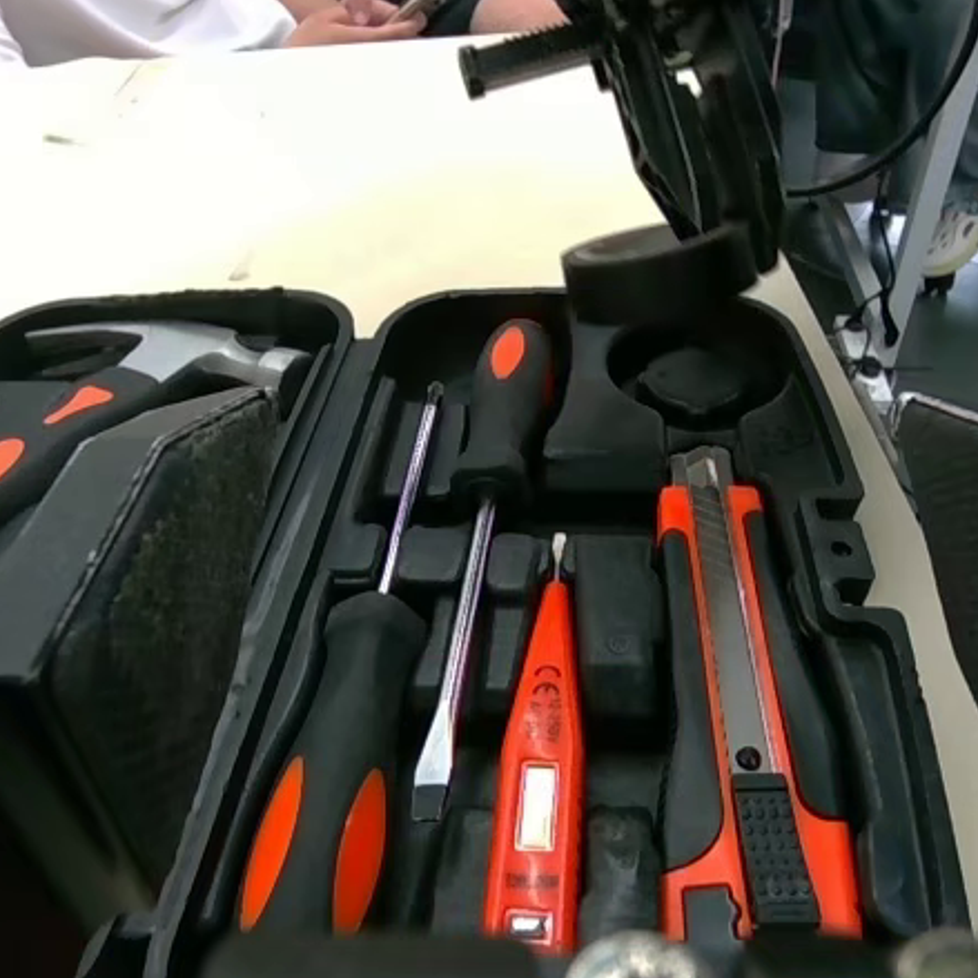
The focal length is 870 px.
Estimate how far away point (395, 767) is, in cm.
18.6
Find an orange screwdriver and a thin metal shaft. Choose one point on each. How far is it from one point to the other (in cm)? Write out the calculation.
Orange screwdriver: at (533, 876), depth ≈ 16.1 cm
Thin metal shaft: at (435, 767), depth ≈ 17.4 cm
Gap across the image ≈ 2.6 cm
Depth gap = 17.4 - 16.1 = 1.3 cm
Straight-line distance = √(gap across the image² + depth gap²) = √(2.6² + 1.3²) = 2.9 cm
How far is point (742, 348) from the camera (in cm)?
29.2
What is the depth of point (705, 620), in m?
0.205
